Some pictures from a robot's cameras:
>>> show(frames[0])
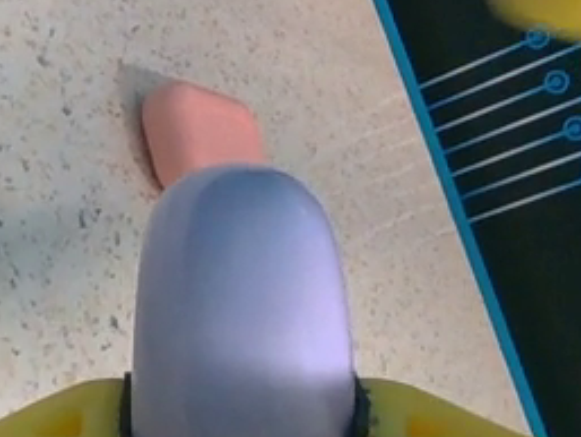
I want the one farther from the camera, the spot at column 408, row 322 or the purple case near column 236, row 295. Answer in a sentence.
My answer is the spot at column 408, row 322.

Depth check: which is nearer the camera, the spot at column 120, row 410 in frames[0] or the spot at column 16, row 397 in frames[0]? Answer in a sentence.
The spot at column 120, row 410 in frames[0] is closest.

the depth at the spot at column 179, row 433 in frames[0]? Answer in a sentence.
It's 2.9 inches away.

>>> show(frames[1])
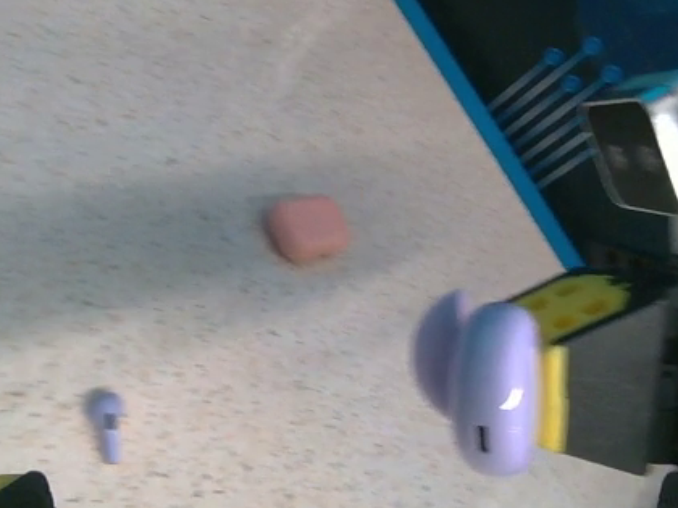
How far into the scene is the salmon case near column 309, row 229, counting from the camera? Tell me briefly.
16.7 inches.

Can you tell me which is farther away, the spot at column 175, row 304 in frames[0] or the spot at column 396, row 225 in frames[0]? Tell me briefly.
Looks like the spot at column 396, row 225 in frames[0].

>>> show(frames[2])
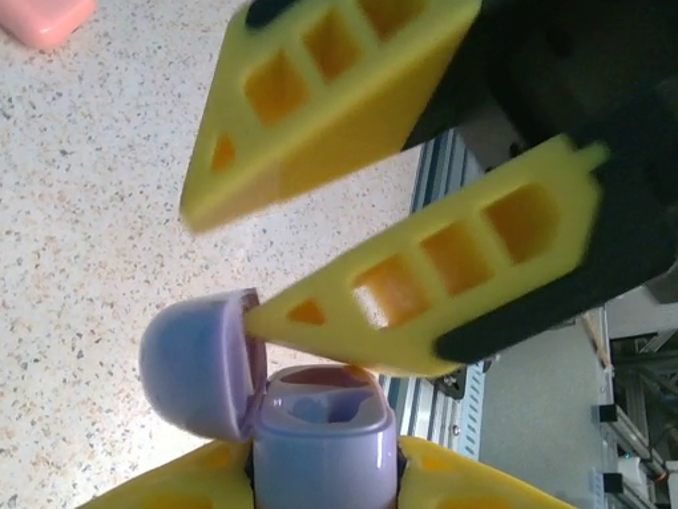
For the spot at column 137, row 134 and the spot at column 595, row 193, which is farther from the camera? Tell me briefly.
Probably the spot at column 137, row 134.

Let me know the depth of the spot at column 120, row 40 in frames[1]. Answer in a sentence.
It's about 17.1 inches away.

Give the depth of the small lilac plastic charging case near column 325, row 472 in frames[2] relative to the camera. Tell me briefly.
2.4 inches or so.

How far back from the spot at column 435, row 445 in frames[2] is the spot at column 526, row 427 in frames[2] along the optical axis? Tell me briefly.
Around 21.3 inches, I think.

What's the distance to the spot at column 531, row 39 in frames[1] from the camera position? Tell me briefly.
About 27.8 inches.

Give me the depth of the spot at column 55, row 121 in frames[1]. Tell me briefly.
About 14.6 inches from the camera.

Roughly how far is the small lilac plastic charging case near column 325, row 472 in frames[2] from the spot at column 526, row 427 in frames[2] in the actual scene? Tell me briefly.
Around 24.9 inches.

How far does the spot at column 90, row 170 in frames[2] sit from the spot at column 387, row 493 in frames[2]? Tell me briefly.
About 10.9 inches.

